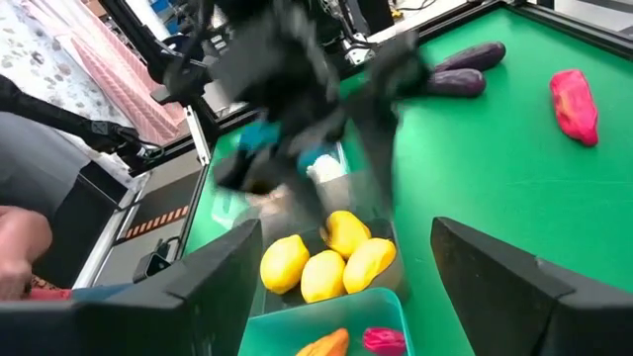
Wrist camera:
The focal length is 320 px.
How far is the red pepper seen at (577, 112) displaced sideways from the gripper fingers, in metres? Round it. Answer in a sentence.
Lining my fingers up with the red pepper seen at (577, 112) takes a sideways move of 0.31 metres right.
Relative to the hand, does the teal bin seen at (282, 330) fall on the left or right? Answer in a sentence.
The side of the gripper that the teal bin seen at (282, 330) is on is the left.
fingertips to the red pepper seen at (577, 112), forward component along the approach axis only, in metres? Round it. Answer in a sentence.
The remaining forward travel before the fingers are even with the red pepper seen at (577, 112) is 0.30 metres.
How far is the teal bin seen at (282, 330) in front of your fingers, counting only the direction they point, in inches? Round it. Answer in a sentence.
Depth-wise, along the approach, the teal bin seen at (282, 330) lies in front of the fingers by 6 inches.
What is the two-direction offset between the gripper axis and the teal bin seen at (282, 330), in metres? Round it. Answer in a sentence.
The sideways and vertical offset from the gripper's axis to the teal bin seen at (282, 330) is 0.05 metres left and 0.21 metres down.
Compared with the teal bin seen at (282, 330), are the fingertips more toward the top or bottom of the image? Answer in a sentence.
The fingertips are closer to the top edge than the teal bin seen at (282, 330).
